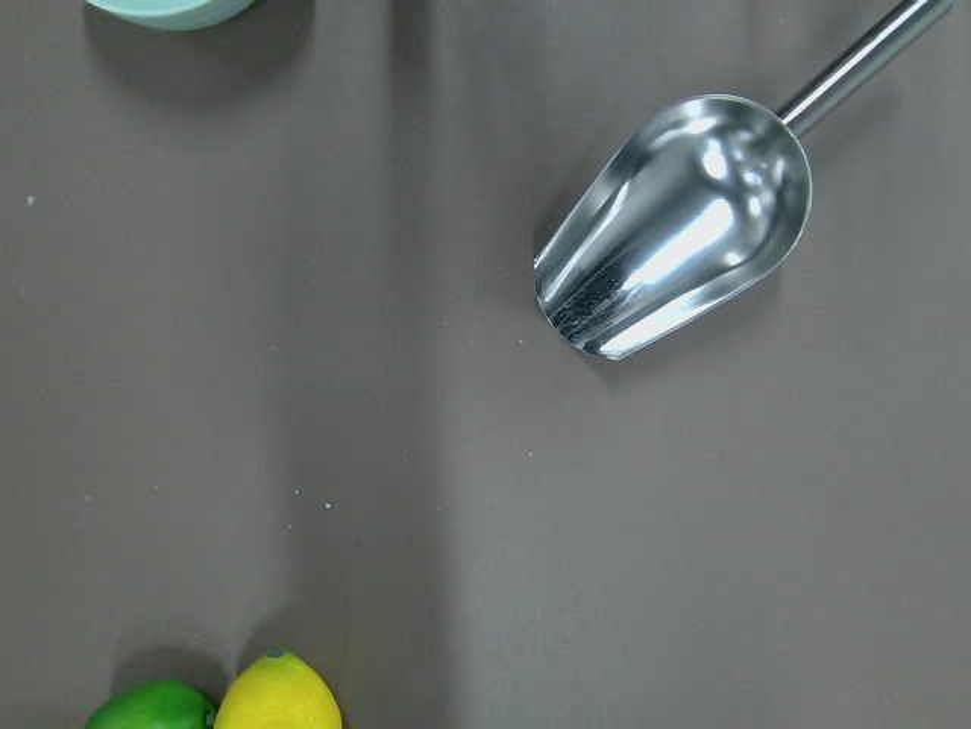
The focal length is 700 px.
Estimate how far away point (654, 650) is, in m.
0.39
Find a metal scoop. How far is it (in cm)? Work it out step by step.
Position in the image: (695, 211)
Endpoints: (689, 99), (806, 216)
Size in pixels = √((806 - 689)² + (216 - 99)²) = 165 px
Physical size ≈ 8.1 cm
Distance = focal length × physical size / size in pixels = 700 × 8.1 / 165 = 34.4 cm
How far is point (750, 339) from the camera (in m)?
0.39
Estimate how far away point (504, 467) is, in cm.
39.4
